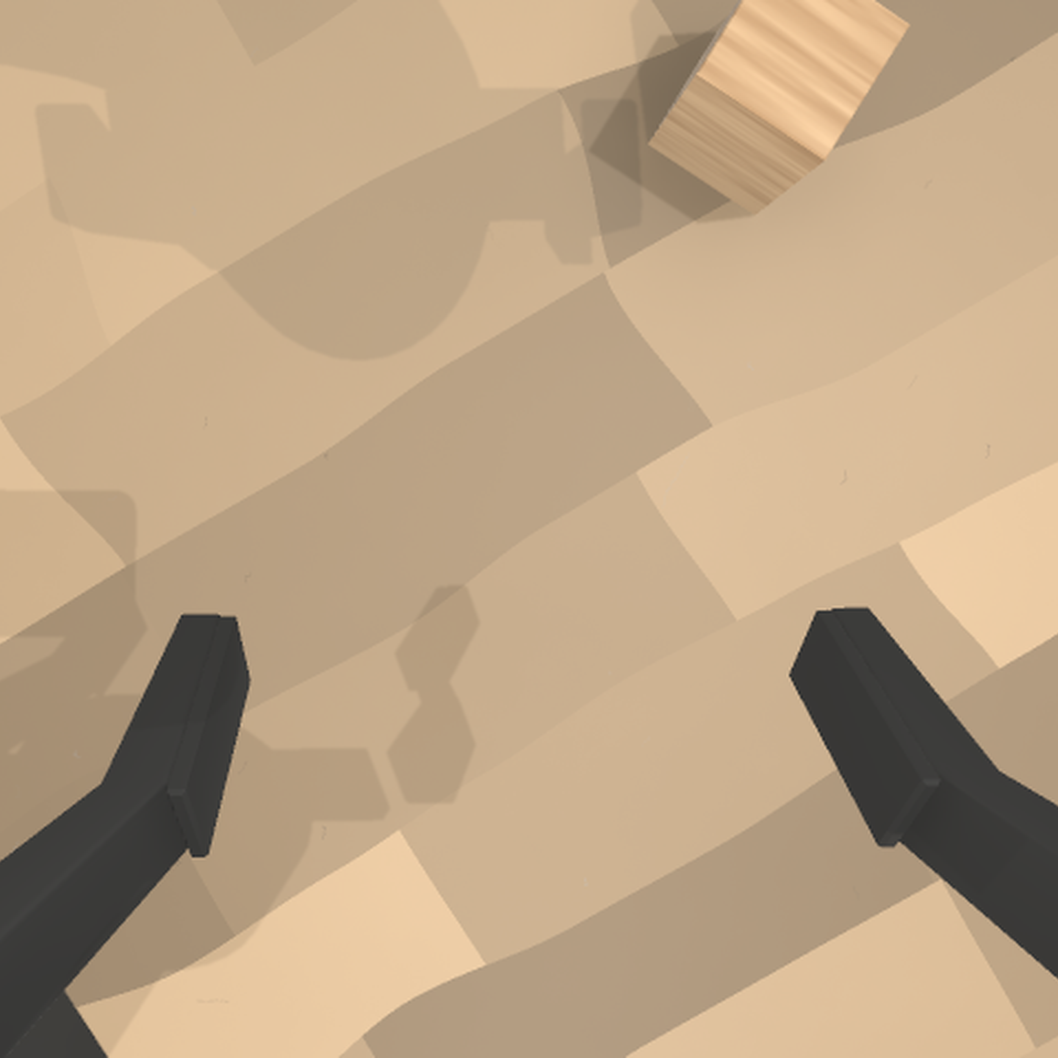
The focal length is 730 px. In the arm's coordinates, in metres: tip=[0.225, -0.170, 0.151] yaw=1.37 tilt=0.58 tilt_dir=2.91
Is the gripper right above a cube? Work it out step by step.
Cube: pixel (776, 93)
Spot straight below the gripper: (471, 566)
Gap right in the picture ≈ 0.070 m
Gap up in the picture ≈ 0.114 m
Picture right, in the arm's axes = (cos(yaw), sin(yaw)) = (cos(1.37), sin(1.37)) = (0.199, 0.980)
Picture up, in the arm's axes = (-sin(yaw), cos(yaw)) = (-0.980, 0.199)
Move = gap right * picture right + gap up * picture up = 0.070 * (0.199, 0.980) + 0.114 * (-0.980, 0.199) = (-0.098, 0.091) m
Goal = tip + move = (0.225, -0.170) + (-0.098, 0.091) = (0.127, -0.079) m
Length of the move = sqrt((-0.098)^2 + 0.091^2) = 0.134 m
Lined up (within 0.02 m)? 0.134 >= 0.02, so no
